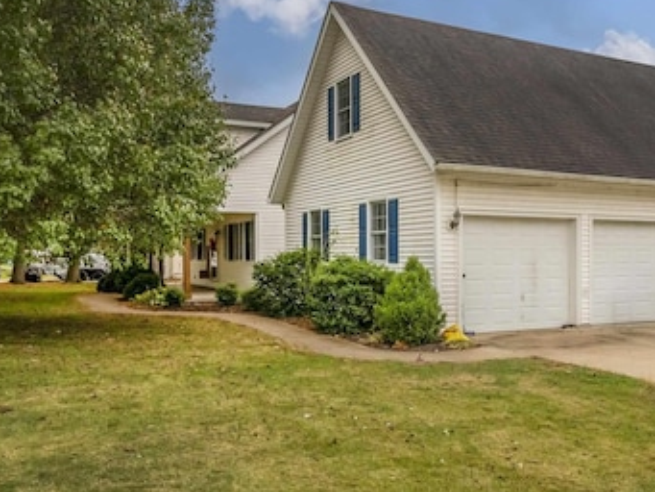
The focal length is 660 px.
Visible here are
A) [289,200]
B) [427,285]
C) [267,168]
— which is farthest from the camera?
[267,168]

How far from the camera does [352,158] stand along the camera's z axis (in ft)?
46.8

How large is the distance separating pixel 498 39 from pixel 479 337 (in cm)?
814

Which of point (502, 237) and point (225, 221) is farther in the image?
point (225, 221)

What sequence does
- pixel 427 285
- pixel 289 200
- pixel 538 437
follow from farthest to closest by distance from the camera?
pixel 289 200, pixel 427 285, pixel 538 437

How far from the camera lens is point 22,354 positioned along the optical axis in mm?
9600

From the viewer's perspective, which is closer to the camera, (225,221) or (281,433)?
(281,433)

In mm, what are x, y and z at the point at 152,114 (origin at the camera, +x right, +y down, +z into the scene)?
(-2975, -2246, 11572)

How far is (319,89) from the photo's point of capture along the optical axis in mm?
15599

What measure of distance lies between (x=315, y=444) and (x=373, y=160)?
8905 millimetres

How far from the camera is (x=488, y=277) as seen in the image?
11947mm

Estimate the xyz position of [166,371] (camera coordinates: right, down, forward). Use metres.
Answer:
(-1.97, 1.55, 8.23)

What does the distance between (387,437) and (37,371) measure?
499cm

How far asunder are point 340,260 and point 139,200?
149 inches

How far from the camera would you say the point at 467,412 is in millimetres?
6133

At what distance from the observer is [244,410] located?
628 cm

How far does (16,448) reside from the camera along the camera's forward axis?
520cm

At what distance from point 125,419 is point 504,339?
23.1 feet

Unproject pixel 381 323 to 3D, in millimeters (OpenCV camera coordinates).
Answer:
(871, 1249, 10573)

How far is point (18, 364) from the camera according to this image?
8803 millimetres

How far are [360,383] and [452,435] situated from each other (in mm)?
2167

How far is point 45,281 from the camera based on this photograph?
31.0 metres
